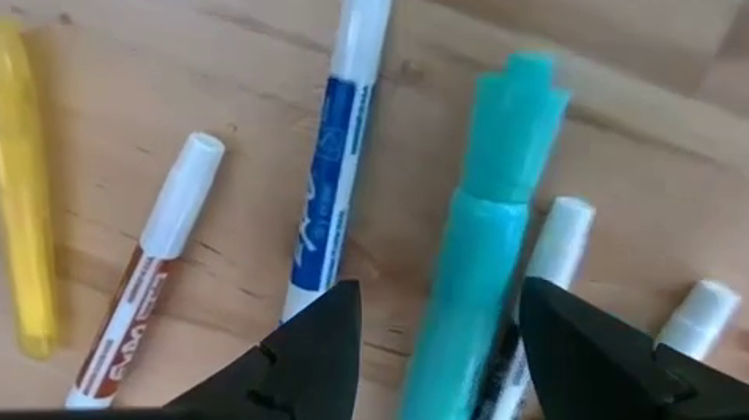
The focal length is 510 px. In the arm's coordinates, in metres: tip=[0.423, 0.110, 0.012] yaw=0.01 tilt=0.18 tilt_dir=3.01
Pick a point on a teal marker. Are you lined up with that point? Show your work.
Teal marker: at (471, 305)
Where the gripper would land: (447, 294)
Gap right in the image ≈ 0.005 m
Gap up in the image ≈ -0.003 m
Image right, in the arm's axes = (cos(yaw), sin(yaw)) = (cos(0.01), sin(0.01)) = (1.000, 0.010)
Image up, in the arm's axes = (-sin(yaw), cos(yaw)) = (-0.010, 1.000)
Move = gap right · image right + gap up · image up = 0.005 · (1.000, 0.010) + (-0.003) · (-0.010, 1.000) = (0.005, -0.003) m
Target = tip + move = (0.423, 0.110) + (0.005, -0.003) = (0.428, 0.107) m
Length of the move = √(0.005² + (-0.003)²) = 0.006 m
Lined up (within 0.02 m)? 0.006 < 0.02, so yes
